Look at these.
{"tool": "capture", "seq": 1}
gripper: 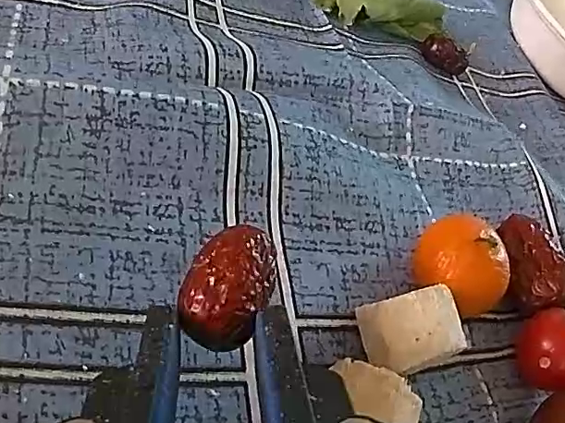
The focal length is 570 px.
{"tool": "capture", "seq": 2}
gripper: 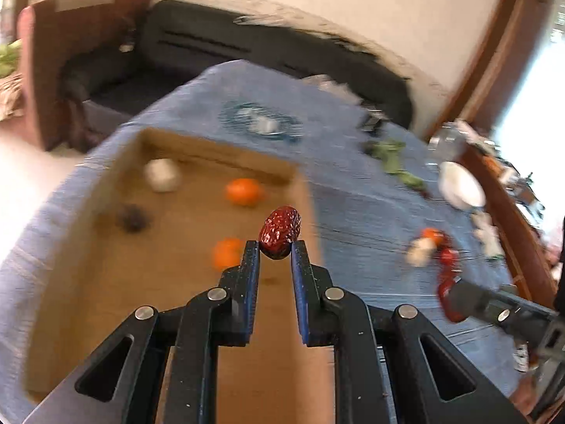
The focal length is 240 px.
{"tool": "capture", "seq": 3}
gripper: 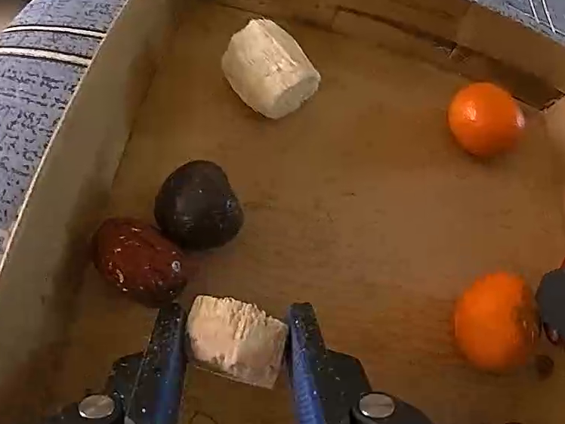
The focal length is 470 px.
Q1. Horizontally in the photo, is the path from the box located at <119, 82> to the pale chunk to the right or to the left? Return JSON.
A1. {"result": "right"}

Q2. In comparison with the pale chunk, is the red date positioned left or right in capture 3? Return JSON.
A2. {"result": "left"}

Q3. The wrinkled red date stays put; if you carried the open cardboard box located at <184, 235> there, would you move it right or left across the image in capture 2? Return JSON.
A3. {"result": "right"}

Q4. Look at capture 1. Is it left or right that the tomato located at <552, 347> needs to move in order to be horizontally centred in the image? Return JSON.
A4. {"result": "left"}

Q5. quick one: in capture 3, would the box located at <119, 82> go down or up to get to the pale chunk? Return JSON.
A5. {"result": "down"}

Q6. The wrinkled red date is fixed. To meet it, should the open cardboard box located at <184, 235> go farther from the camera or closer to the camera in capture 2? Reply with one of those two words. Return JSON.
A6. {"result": "closer"}

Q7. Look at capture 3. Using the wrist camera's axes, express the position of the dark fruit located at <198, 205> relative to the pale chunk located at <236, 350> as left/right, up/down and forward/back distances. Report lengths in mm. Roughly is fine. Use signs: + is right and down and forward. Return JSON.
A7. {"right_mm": -10, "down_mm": -33, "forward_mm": 25}

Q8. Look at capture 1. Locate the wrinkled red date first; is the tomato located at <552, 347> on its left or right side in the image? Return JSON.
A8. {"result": "right"}

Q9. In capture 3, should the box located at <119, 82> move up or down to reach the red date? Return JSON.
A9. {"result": "down"}

